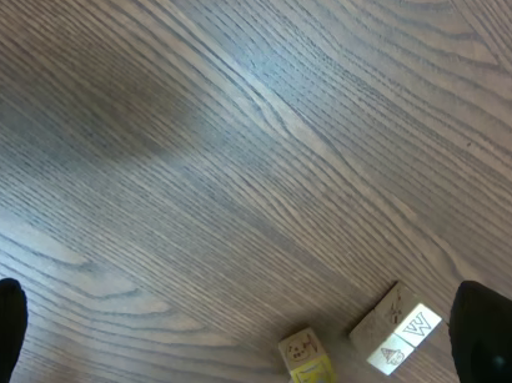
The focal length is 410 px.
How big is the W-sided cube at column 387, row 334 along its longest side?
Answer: 0.058 m
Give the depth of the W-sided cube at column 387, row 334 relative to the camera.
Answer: 0.302 m
